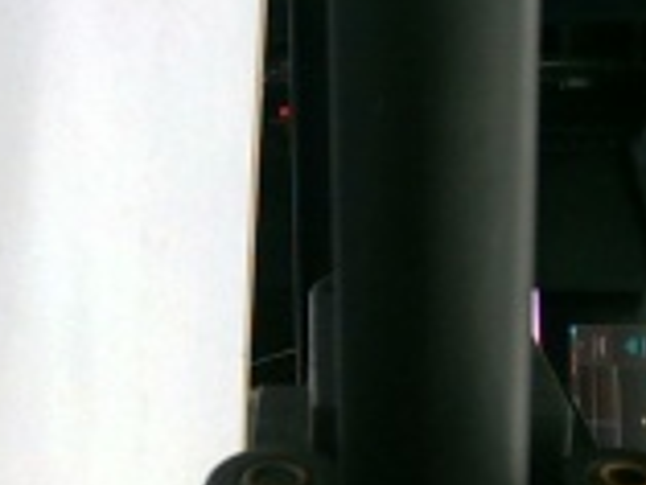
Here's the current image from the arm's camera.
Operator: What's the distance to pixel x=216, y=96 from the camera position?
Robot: Roughly 15.6 inches.
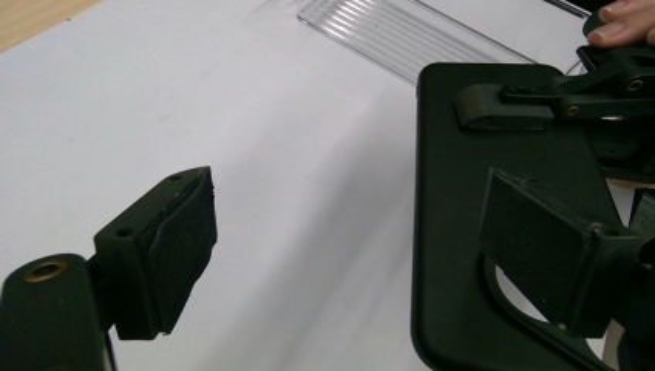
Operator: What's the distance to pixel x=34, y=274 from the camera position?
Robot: Roughly 2.4 inches.
